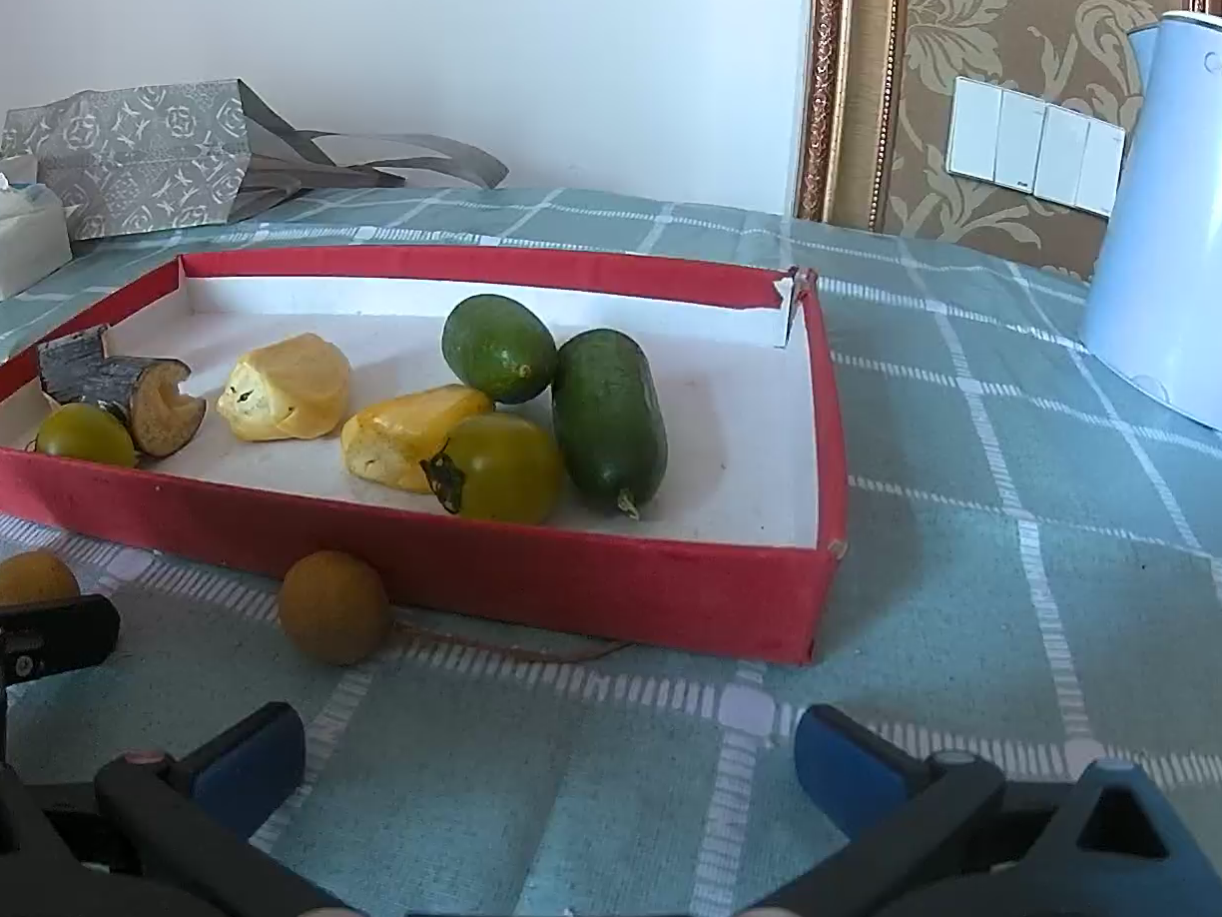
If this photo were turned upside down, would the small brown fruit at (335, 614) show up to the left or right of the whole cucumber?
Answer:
Right.
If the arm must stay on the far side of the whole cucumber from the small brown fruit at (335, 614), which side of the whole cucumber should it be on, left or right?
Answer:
Right.
